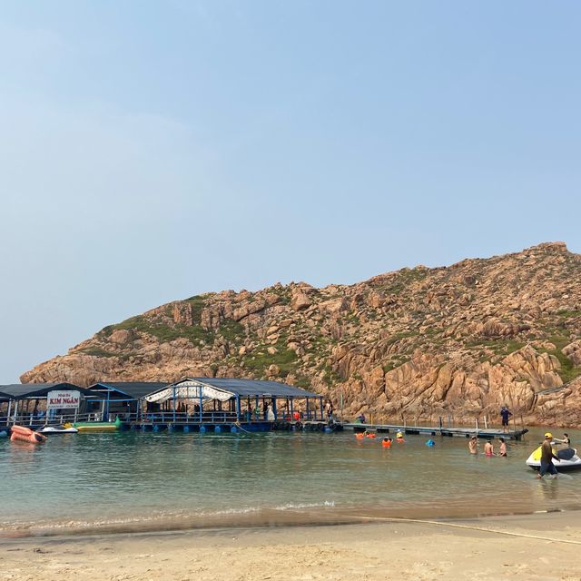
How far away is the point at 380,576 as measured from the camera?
11.7 metres

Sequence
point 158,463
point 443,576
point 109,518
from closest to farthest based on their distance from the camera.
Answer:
point 443,576
point 109,518
point 158,463

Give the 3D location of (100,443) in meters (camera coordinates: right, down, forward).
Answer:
(-19.14, 15.39, 53.53)

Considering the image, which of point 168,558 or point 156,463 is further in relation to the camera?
point 156,463

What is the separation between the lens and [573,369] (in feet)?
243

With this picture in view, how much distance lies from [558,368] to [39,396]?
69.7m

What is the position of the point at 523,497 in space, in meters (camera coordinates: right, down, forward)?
(10.46, 9.32, 23.89)

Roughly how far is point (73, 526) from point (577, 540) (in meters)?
16.4

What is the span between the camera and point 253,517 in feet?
66.1

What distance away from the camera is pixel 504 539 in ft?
49.9

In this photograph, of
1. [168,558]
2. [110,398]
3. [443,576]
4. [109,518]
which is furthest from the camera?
[110,398]

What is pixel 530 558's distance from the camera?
42.5 ft

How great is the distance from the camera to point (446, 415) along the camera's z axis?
78.4m

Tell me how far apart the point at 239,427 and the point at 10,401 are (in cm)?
2944

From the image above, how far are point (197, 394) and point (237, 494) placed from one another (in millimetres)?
41638

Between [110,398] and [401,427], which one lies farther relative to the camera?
[110,398]

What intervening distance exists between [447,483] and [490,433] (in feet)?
97.5

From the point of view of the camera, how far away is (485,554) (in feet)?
44.6

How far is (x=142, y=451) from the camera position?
46406 mm

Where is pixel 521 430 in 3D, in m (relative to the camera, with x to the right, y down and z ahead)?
(23.52, 14.28, 54.16)

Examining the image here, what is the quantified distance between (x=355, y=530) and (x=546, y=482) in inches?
649

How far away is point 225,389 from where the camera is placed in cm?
6519

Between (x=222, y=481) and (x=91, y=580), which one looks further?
(x=222, y=481)
